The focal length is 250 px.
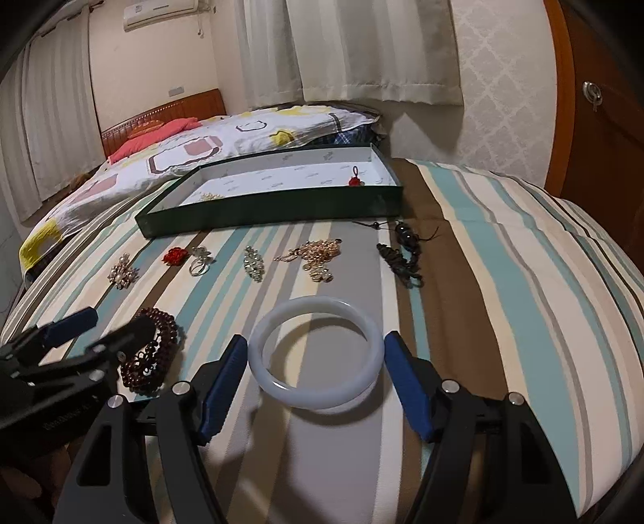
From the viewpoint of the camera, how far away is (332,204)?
0.785ft

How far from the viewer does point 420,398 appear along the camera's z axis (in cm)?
7.1

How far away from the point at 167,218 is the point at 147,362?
19.6cm

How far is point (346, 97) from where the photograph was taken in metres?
0.822

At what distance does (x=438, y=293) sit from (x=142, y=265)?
0.294 m

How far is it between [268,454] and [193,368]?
0.239 ft

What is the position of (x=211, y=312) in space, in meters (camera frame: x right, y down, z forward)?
(-0.076, 0.027, 0.170)

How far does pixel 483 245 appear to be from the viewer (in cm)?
19.5

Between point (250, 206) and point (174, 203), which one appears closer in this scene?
point (250, 206)

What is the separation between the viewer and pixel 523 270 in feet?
0.537

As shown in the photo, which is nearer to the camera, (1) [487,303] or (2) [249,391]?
(2) [249,391]

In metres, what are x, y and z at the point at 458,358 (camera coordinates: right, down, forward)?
(0.085, 0.048, 0.121)

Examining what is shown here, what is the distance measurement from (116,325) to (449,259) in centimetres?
29.8

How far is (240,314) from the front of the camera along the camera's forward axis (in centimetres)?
16.6

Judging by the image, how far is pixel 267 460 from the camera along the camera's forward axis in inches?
3.63

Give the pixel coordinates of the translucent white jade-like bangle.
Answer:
[316,357]

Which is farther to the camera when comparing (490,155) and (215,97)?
(215,97)

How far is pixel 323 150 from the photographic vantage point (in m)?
0.389
